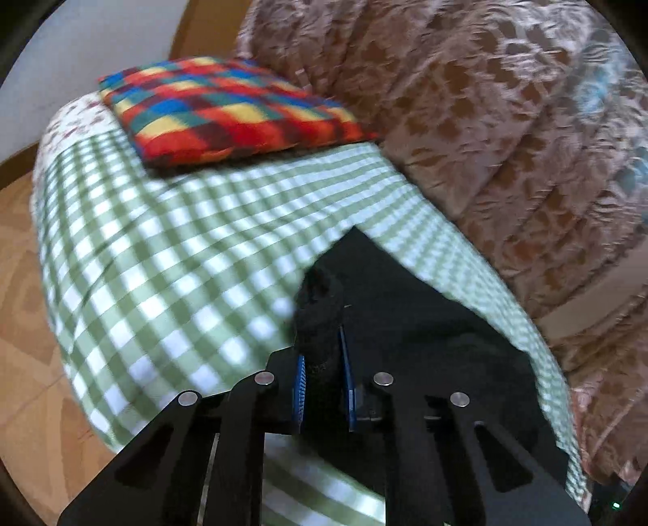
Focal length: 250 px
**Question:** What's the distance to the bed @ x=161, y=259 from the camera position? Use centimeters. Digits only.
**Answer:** 14

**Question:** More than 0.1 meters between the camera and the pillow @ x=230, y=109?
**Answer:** yes

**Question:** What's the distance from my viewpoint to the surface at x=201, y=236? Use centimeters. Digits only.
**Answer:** 17

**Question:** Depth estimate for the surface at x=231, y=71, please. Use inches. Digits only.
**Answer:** 13

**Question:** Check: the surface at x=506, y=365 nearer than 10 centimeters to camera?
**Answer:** no

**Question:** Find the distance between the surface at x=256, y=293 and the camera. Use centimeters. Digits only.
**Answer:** 17

